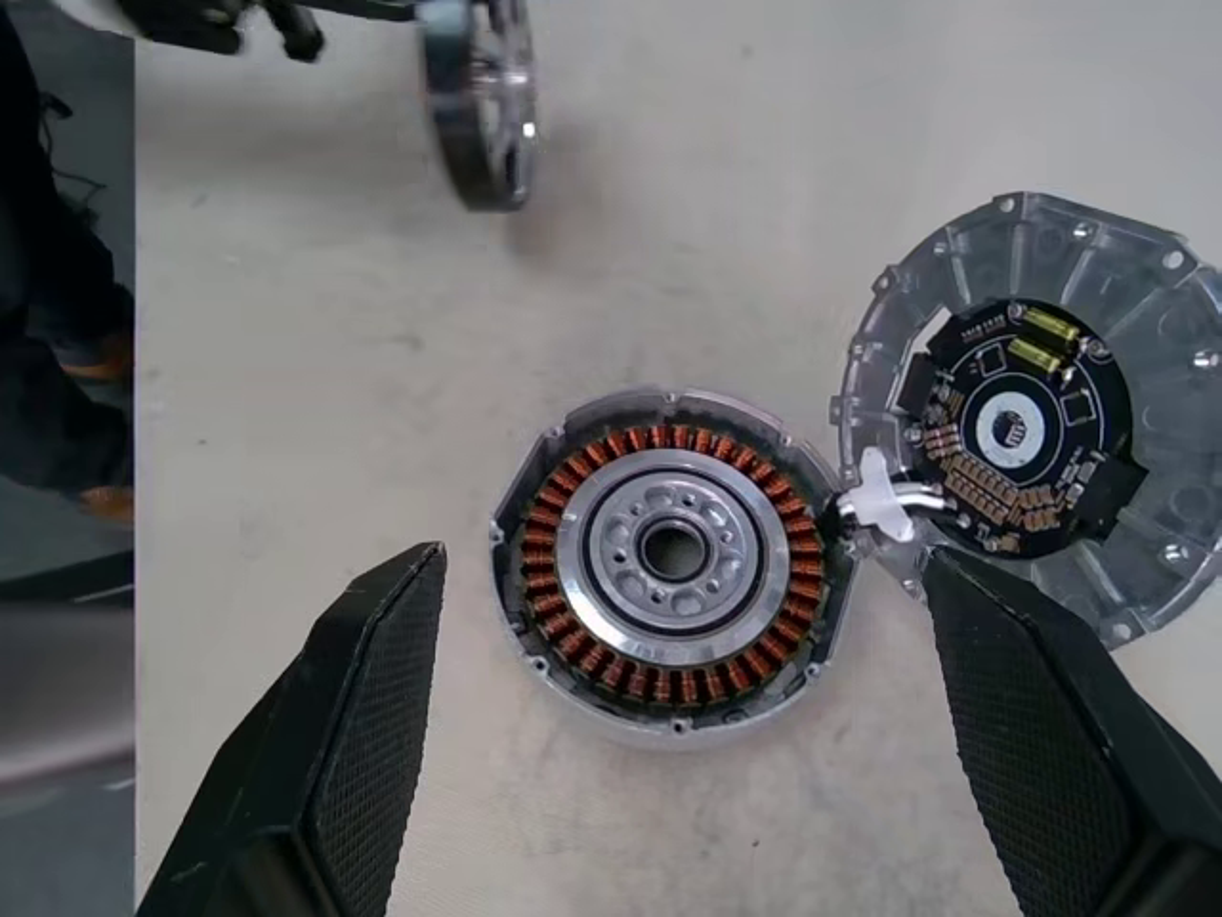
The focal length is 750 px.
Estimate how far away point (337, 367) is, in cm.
24.2
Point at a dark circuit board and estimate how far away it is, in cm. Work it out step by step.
Position in the image: (1016, 396)
Edges: (983, 306), (1057, 549)
Size in pixels = sqrt((1057 - 983)^2 + (549 - 306)^2) = 254 px
Actual size ≈ 5.2 cm
Depth = focal length * actual size / size in pixels = 750 * 5.2 / 254 = 15.4 cm
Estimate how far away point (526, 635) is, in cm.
18.9
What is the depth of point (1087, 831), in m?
0.067
